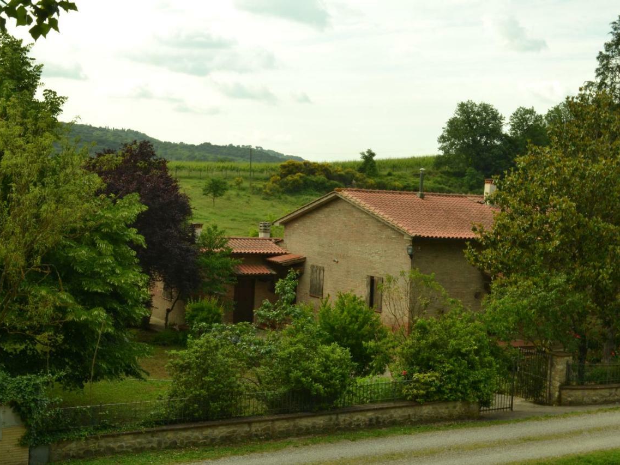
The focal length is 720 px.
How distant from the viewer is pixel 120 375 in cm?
1771

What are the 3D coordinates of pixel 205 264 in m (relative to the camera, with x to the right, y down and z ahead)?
(-4.24, 1.29, 29.24)

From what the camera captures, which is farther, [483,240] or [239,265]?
[239,265]

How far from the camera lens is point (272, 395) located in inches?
602

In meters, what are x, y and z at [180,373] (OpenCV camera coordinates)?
(-2.61, 2.84, 14.46)

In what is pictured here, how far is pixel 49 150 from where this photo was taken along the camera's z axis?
1604cm

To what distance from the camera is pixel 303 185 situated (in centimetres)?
7276

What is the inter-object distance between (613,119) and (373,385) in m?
12.6

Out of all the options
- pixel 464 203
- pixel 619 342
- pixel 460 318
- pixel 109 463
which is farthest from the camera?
pixel 464 203

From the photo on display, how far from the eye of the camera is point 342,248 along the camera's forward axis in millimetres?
30364

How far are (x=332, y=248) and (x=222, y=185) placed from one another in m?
35.1

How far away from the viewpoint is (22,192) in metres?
15.1

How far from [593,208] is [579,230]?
1.36 metres

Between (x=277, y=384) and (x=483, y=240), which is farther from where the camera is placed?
(x=483, y=240)

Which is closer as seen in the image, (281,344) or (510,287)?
(281,344)

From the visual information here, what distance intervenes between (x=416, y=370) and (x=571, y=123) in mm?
10770

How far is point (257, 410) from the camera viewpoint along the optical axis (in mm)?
15198

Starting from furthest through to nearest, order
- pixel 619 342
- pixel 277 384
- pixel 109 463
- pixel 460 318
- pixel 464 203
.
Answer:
pixel 464 203 → pixel 619 342 → pixel 460 318 → pixel 277 384 → pixel 109 463

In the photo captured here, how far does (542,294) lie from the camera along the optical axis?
1943 cm

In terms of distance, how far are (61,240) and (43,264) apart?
0.68 metres

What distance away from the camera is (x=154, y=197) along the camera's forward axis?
2779 cm

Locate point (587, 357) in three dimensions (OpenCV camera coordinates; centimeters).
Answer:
(877, 396, 2263)

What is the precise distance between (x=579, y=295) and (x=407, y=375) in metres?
5.95
